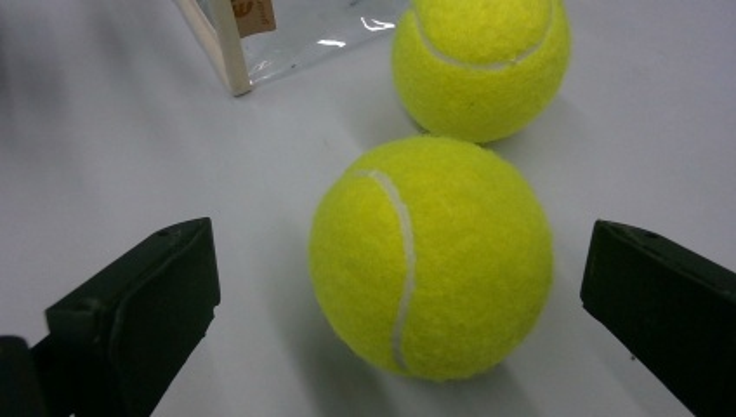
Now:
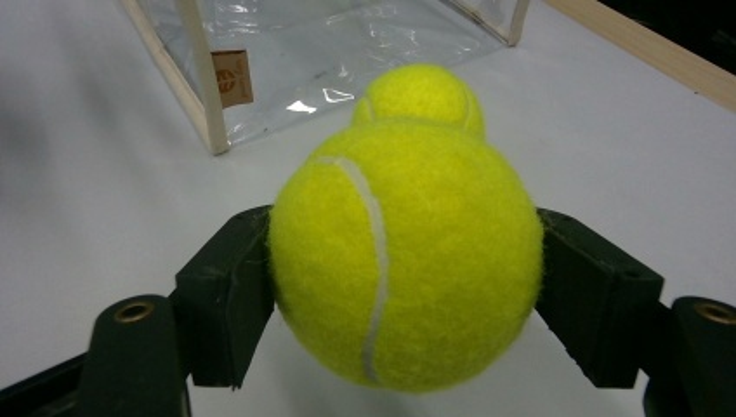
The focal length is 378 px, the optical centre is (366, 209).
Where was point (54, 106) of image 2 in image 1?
[67, 49]
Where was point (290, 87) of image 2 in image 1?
[321, 16]
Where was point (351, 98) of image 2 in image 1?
[391, 26]
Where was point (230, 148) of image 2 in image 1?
[252, 88]
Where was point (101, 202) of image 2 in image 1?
[115, 151]
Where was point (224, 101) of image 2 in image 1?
[242, 28]
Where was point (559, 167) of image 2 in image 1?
[658, 103]
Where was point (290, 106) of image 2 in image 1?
[321, 40]
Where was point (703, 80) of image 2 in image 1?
out of view
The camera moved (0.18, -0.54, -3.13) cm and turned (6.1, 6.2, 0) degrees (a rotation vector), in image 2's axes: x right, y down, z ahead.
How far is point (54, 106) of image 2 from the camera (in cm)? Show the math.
Same point in image 1: (67, 49)
Lens distortion: small
With the camera's turn undone = (67, 49) rotated by (-6.1, -6.2, 0) degrees = (9, 82)
Parallax in x = 9 - 54 = -45 px
Pixels from centre = 9 - 366 = -357 px
Depth = (focal length × move right - pixels from centre × move ahead) / parallax = (378 × 0.18 - (-357) × (-3.13)) / (-45) = (68.04 - 1117.41) / (-45) = -1049.37 / (-45) = 23.3 cm
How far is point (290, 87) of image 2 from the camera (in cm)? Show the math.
Same point in image 1: (321, 16)
Lens distortion: small
With the camera's turn undone = (321, 16) rotated by (-6.1, -6.2, 0) degrees = (282, 61)
Parallax in y = 61 - 87 = -26 px
Pixels from centre = 61 - 209 = -148 px
Depth = (focal length × move down - pixels from centre × move ahead) / parallax = (378 × (-0.54) - (-148) × (-3.13)) / (-26) = (-204.12 - 463.24) / (-26) = -667.36 / (-26) = 25.7 cm
